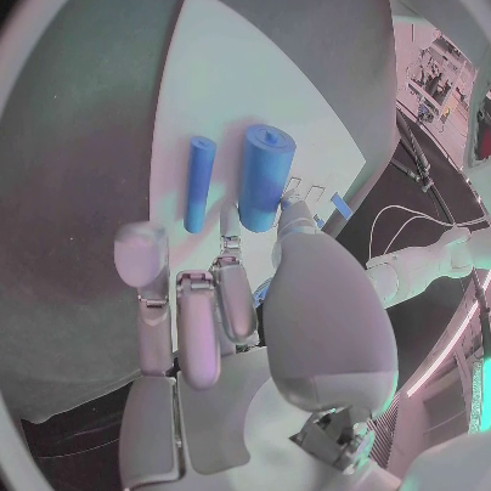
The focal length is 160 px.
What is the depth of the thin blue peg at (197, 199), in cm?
8.3
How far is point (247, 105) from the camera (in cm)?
8.3
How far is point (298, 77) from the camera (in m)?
0.087
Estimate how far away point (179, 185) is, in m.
0.090
